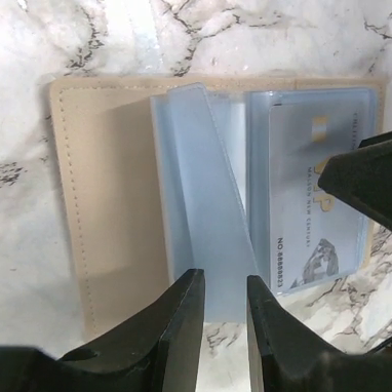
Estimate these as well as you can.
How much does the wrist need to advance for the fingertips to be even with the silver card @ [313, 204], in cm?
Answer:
4.9 cm.
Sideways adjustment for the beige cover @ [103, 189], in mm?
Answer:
44 mm to the left.
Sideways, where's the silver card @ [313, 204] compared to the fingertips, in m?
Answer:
0.041 m to the right.
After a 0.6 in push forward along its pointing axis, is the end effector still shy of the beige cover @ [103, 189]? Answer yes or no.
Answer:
Yes.
